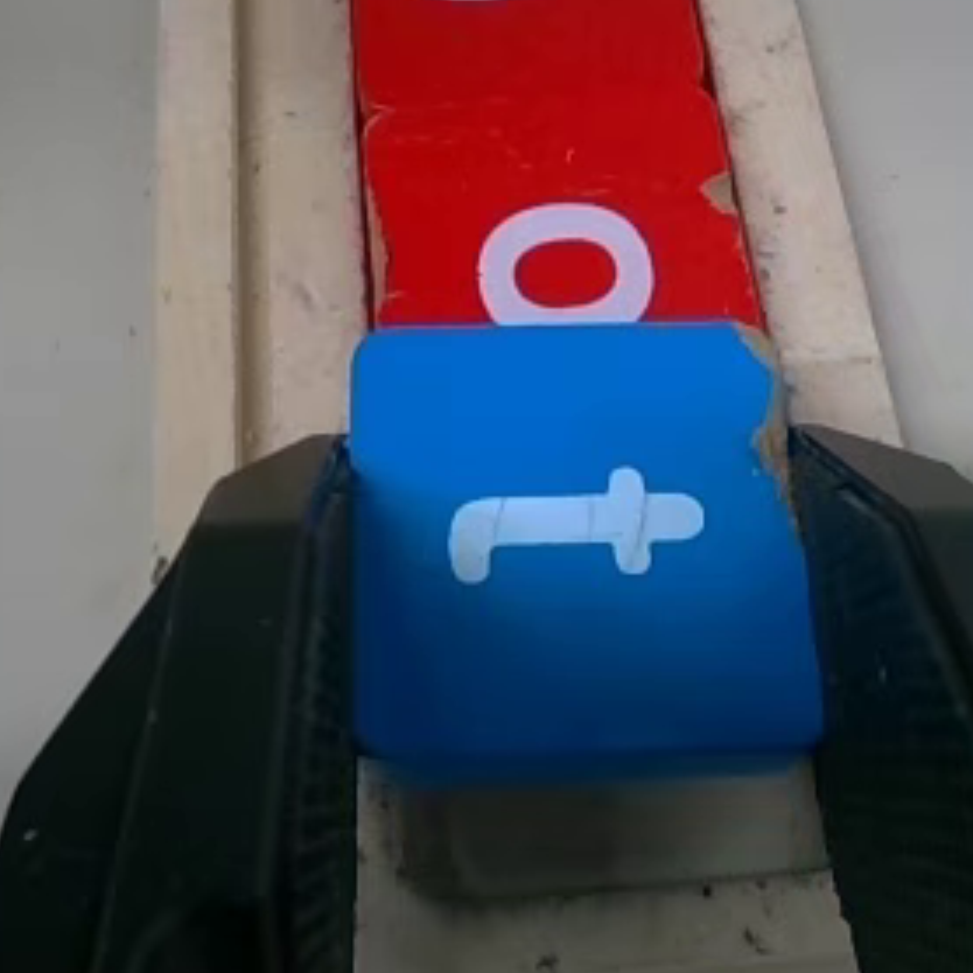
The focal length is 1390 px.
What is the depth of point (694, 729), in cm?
8.4
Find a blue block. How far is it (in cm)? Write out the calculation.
Pixel: (540, 642)
Edges: (581, 327), (590, 779)
Span in pixels = √((590 − 581)² + (779 − 327)²) = 452 px
Physical span ≈ 3.0 cm
Depth = focal length × physical span ÷ span in pixels = 1390 × 3.0 ÷ 452 = 9.2 cm
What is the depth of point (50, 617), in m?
0.11
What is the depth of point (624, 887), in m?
0.10
